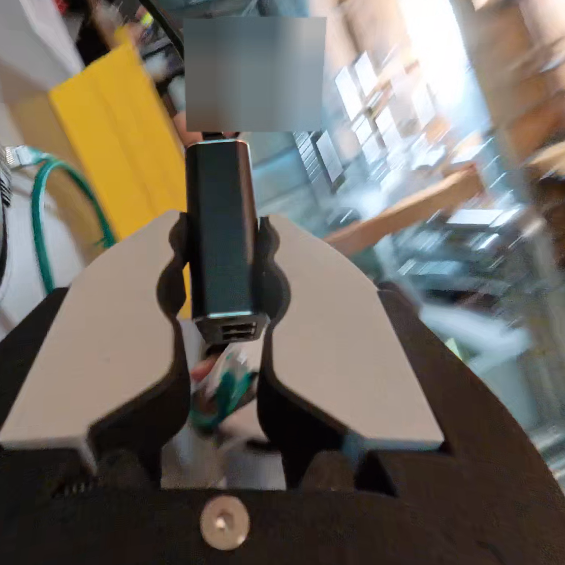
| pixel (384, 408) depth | 2.8in. |
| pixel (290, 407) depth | 2.9in. |
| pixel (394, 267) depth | 183.7in. |
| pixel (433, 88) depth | 117.6in. |
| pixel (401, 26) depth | 165.5in. |
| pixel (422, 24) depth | 105.4in. |
